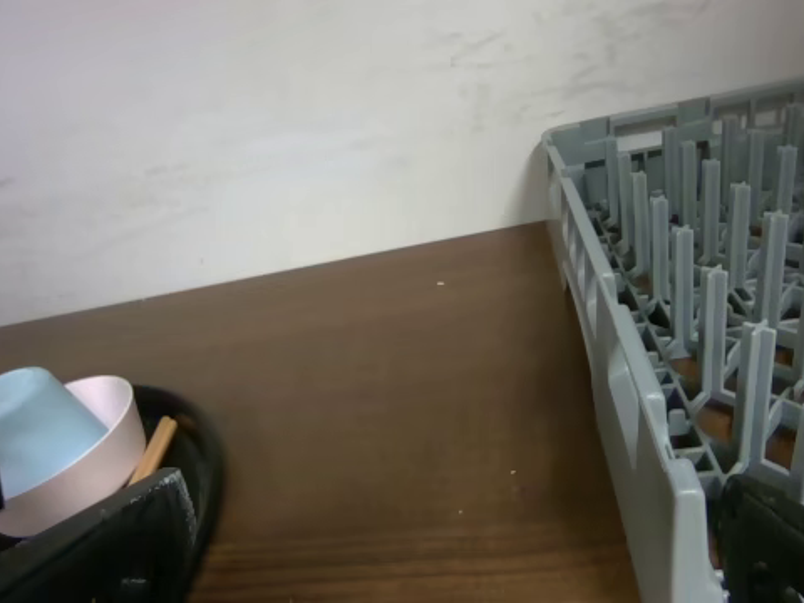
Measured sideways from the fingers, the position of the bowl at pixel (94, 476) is 8.5in to the left.
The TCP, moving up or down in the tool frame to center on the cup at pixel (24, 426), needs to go 5.1in down.
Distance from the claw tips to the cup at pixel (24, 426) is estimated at 13.4in.
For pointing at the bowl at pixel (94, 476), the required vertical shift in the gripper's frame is down.
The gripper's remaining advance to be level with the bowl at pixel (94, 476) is 7.2in.
